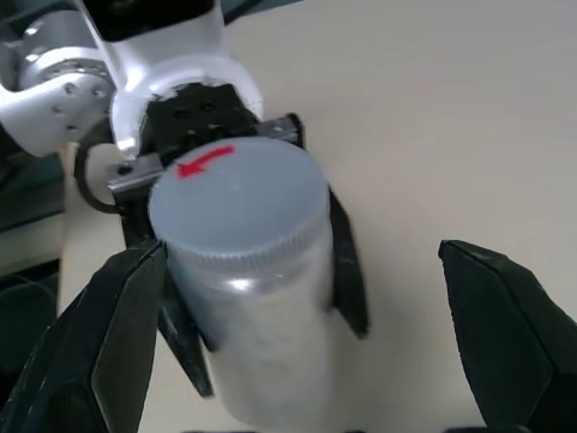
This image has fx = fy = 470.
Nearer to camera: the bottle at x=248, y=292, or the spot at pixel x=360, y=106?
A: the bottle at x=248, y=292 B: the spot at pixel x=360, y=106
A
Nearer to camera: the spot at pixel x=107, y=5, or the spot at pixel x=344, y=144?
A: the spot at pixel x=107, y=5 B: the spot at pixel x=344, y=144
A
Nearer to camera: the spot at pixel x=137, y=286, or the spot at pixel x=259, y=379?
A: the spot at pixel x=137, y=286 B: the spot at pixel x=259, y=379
A
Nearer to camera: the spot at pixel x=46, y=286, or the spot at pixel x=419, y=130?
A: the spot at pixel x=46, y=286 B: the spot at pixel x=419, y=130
B
